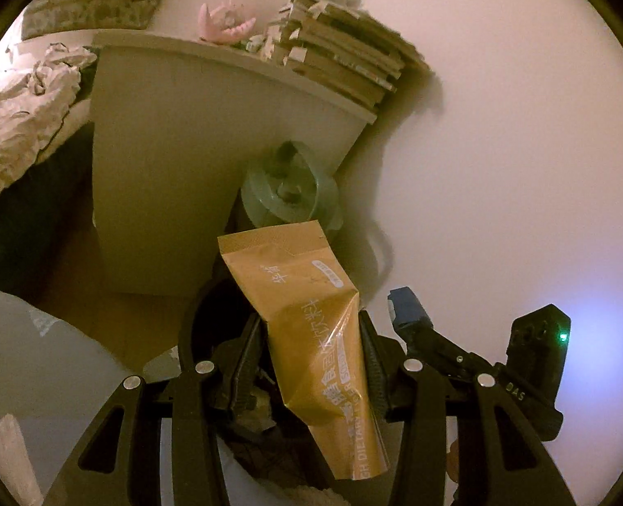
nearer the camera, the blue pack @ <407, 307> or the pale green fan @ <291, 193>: The blue pack.
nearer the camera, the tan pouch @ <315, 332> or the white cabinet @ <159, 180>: The tan pouch.
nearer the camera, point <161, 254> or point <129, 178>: Point <129, 178>.
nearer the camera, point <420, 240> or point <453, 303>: Point <453, 303>.
